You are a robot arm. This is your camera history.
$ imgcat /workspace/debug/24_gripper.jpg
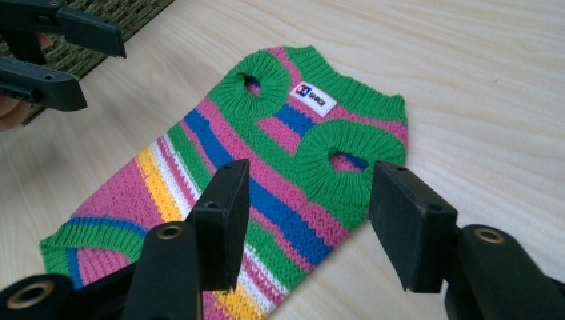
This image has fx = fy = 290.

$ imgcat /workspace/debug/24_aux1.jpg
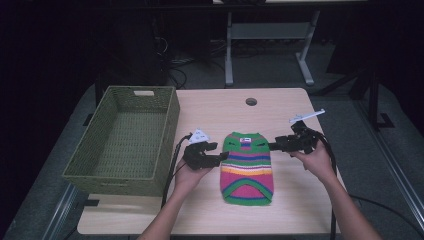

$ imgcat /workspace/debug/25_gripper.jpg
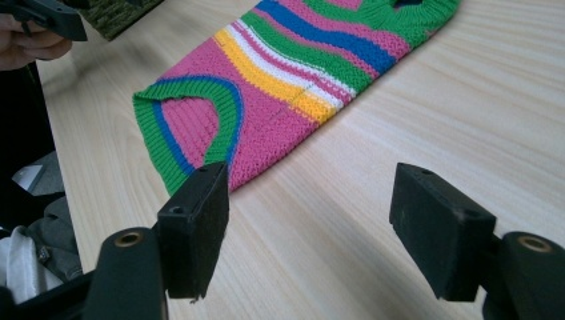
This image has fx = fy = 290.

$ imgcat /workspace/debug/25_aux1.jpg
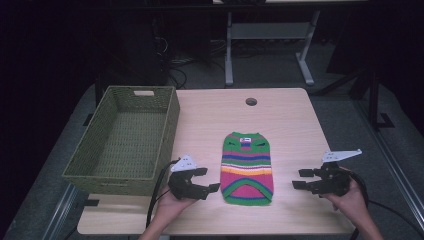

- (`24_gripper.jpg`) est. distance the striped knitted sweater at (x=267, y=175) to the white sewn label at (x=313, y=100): 61 mm
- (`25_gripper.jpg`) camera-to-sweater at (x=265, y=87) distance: 212 mm
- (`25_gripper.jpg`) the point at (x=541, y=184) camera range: 124 mm
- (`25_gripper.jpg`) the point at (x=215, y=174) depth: 88 mm
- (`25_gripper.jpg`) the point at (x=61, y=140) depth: 294 mm
